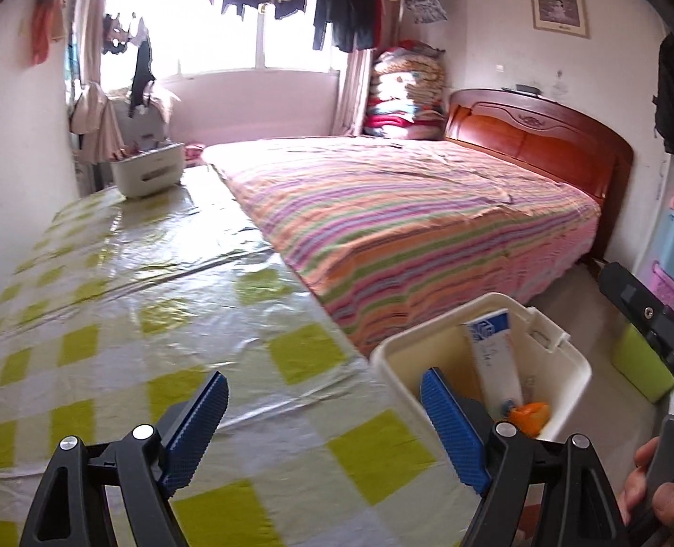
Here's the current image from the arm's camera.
### I'd like the distance from the camera to the point at (146,250). Measure in m. Round it. Digits only.
0.39

### Of the point at (380,492) and the point at (380,84), which sits deeper in the scene?
point at (380,84)

### Camera-to-point at (254,82) range in m? Round it. Digits only.
2.24

### camera to the point at (87,178) distance pls
Measure in m. Round it. Digits only.
1.30

### Which is closest to the camera between the point at (532,273) and the point at (212,480)?
point at (212,480)

